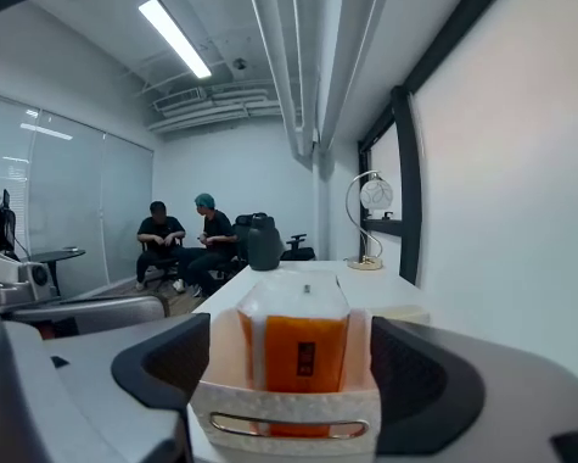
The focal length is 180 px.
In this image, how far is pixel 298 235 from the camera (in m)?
2.779

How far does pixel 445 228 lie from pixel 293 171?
8.371 ft

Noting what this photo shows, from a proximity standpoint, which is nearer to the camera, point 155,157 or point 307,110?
point 307,110

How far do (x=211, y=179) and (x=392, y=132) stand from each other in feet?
9.497

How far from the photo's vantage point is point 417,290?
0.463 m

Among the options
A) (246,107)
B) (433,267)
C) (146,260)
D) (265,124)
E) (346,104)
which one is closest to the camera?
(433,267)

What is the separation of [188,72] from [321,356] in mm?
3207

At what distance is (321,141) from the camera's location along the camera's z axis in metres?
2.388

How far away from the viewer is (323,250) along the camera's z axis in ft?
8.995

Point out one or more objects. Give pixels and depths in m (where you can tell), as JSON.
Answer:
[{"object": "tissue pack", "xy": [301, 345], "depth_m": 0.099}, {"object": "holder", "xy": [289, 425]}]

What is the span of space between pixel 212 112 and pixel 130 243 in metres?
2.575

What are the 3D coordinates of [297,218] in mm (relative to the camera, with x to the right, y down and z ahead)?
(141, -212, 3022)

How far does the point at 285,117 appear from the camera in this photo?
67.28 inches

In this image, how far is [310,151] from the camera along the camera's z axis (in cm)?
268.7

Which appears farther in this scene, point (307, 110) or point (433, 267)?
point (307, 110)

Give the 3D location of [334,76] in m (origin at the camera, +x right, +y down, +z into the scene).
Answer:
(0.334, -1.149, 1.095)

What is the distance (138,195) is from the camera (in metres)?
2.696

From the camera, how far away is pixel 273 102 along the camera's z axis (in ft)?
8.102
